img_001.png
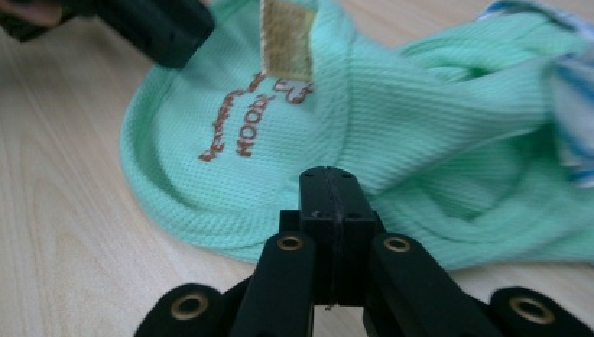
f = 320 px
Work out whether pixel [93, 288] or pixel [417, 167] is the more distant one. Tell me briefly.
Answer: Pixel [93, 288], I'd say.
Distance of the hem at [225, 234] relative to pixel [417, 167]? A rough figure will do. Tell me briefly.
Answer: Looks like 8 cm.
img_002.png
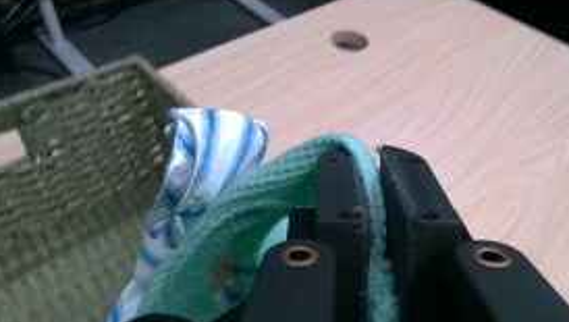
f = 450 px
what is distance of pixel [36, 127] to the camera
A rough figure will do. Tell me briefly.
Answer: Somewhere near 31 cm.
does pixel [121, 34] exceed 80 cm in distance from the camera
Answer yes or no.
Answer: Yes.
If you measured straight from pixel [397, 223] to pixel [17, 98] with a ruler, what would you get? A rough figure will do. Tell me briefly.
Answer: Around 28 cm, point to point.
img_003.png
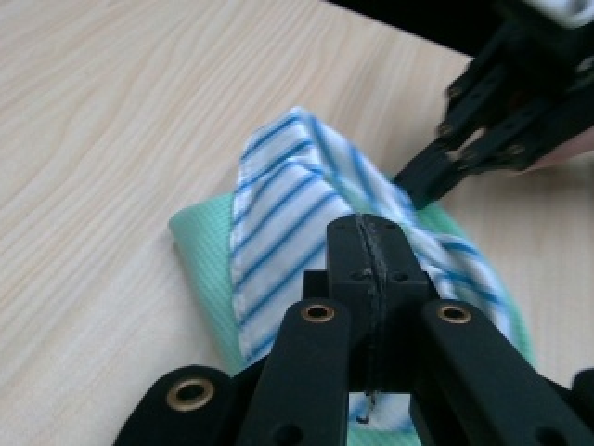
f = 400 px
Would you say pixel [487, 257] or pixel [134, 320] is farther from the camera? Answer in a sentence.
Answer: It would be pixel [487, 257].
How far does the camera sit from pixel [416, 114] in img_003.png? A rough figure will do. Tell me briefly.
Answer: Around 31 cm.
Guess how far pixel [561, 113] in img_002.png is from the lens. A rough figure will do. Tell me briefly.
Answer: Roughly 49 cm.
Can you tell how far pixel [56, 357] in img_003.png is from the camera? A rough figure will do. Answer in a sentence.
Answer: It's 18 cm away.
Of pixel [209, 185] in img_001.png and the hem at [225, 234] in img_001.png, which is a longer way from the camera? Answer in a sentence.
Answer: Pixel [209, 185] in img_001.png, it's more distant.
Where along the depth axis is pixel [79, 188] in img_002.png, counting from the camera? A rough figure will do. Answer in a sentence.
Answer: That's 36 cm.
